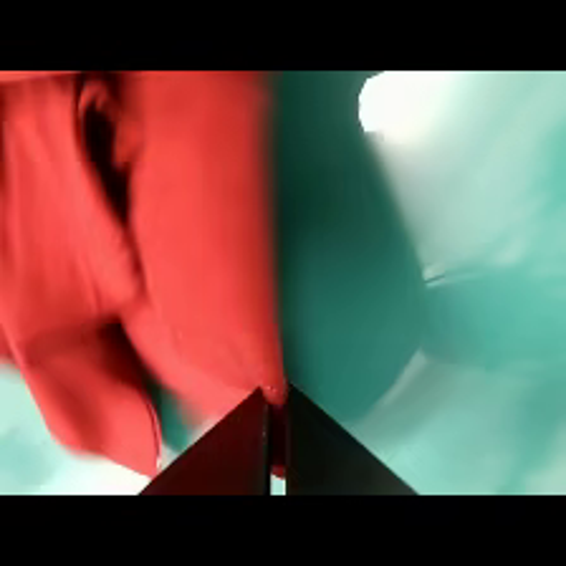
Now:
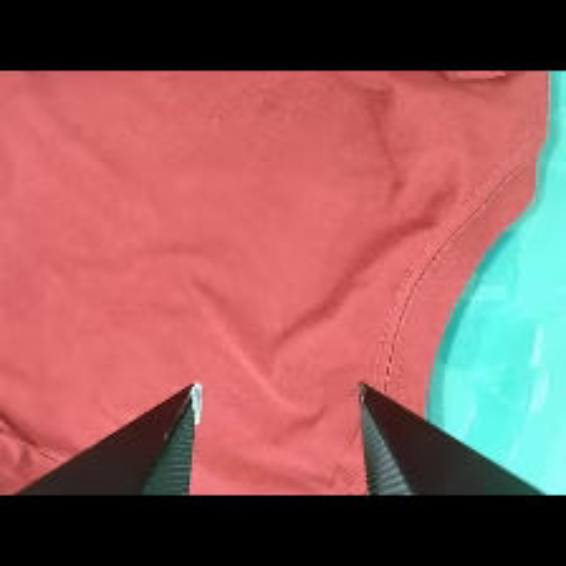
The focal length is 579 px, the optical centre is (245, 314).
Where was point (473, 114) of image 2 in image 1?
out of view
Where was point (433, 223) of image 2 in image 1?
out of view
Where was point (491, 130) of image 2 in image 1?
out of view
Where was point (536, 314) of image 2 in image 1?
out of view
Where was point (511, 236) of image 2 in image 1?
out of view
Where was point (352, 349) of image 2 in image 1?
out of view
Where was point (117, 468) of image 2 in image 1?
on the gripper
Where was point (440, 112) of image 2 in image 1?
out of view
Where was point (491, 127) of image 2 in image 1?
out of view
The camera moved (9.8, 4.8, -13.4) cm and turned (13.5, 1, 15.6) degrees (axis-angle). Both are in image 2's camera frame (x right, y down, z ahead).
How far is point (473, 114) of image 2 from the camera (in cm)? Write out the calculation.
Match in image 1: out of view, so can't triangulate
Estimated depth ≈ 31.8 cm
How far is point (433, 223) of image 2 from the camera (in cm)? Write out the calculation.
Match in image 1: out of view, so can't triangulate
Estimated depth ≈ 33.4 cm
